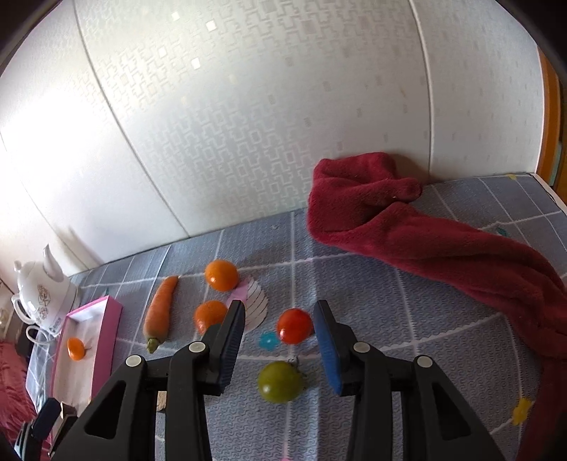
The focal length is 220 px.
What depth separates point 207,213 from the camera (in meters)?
0.313

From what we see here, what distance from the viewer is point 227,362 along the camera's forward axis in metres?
0.075

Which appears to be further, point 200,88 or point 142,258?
point 142,258

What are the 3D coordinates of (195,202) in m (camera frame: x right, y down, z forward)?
(-0.122, -0.066, 0.298)

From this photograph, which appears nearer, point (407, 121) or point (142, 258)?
point (407, 121)

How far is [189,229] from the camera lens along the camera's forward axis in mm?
337

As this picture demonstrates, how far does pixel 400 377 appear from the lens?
0.199 ft

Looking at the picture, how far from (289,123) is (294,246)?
143 mm

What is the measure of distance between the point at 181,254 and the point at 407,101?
1.238 ft

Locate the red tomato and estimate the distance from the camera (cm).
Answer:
(295,325), 16.3 cm

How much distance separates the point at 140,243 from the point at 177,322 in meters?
0.218

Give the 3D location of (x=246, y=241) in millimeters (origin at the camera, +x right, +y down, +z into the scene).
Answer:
(-43, -8, 285)

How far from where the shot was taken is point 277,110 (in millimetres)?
208

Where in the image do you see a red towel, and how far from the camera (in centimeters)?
(407,227), 16.2 centimeters

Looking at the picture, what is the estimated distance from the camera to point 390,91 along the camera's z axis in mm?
178

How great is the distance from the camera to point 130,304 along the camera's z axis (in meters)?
0.269

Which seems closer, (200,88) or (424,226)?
(424,226)

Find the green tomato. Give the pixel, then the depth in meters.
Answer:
[280, 381], 0.128 meters

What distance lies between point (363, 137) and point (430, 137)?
10.2cm

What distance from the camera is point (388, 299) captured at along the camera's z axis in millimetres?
172
